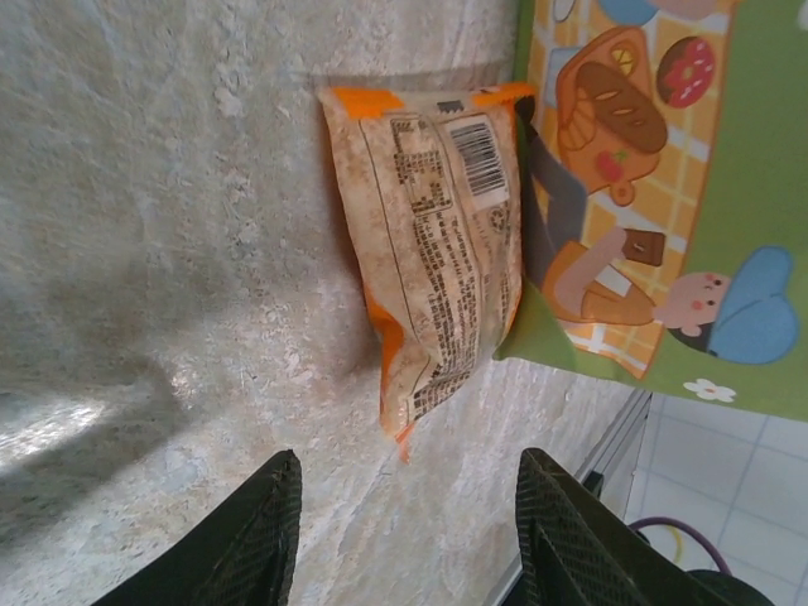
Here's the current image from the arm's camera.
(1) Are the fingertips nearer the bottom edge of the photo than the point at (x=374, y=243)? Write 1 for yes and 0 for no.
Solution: 1.
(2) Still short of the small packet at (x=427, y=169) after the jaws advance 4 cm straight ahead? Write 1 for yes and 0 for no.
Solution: 1
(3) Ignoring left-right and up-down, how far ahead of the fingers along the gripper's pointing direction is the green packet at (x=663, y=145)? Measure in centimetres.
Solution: Approximately 6.0 cm.
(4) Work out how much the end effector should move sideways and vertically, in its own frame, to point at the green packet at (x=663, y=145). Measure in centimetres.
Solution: 6.4 cm right and 5.2 cm up.
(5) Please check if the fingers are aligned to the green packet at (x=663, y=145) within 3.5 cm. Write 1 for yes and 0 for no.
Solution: 0
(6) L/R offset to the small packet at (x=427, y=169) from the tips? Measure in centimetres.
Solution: 0.5 cm right.
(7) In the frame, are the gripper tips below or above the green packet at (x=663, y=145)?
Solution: Below.
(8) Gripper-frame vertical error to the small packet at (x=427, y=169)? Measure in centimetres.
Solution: 4.6 cm up.
